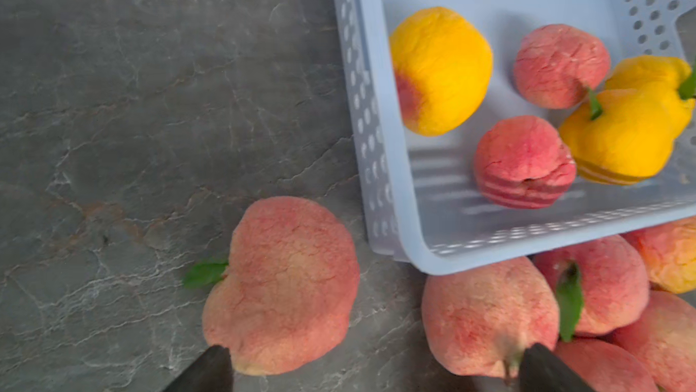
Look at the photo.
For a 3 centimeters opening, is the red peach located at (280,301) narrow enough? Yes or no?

No

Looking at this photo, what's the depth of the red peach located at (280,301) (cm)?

Approximately 14.0 centimeters

